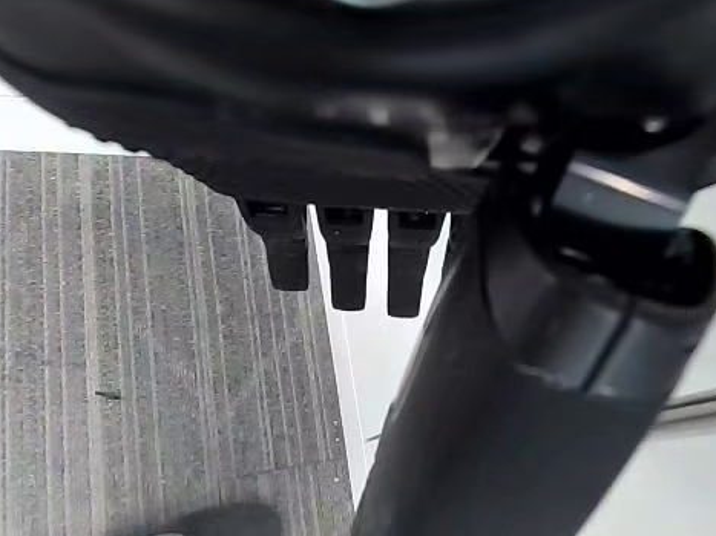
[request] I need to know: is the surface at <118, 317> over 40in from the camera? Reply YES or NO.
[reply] NO
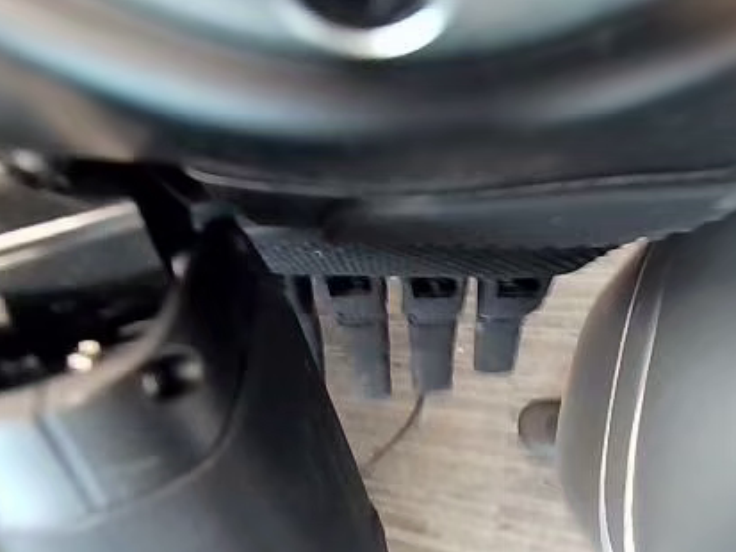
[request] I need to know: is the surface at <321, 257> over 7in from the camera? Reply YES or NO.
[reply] NO
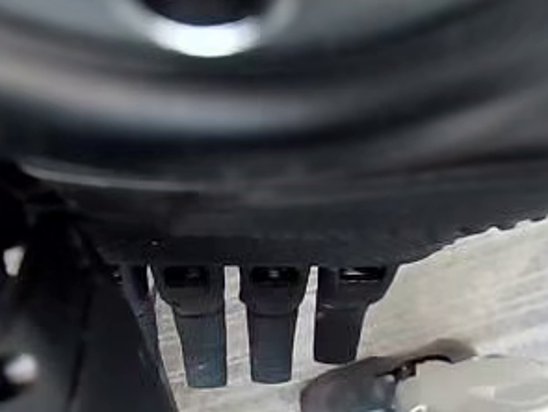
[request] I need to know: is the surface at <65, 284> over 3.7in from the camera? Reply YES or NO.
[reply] NO
